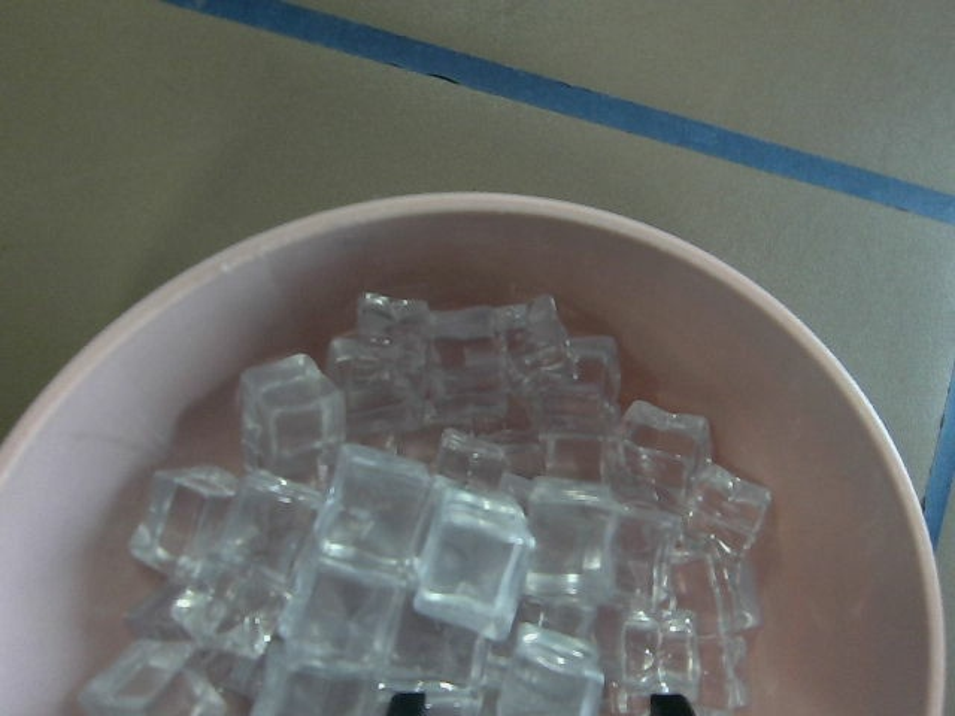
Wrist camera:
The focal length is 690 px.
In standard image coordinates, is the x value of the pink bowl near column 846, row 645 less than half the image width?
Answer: No.
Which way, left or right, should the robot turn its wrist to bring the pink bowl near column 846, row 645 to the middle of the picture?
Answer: Right.
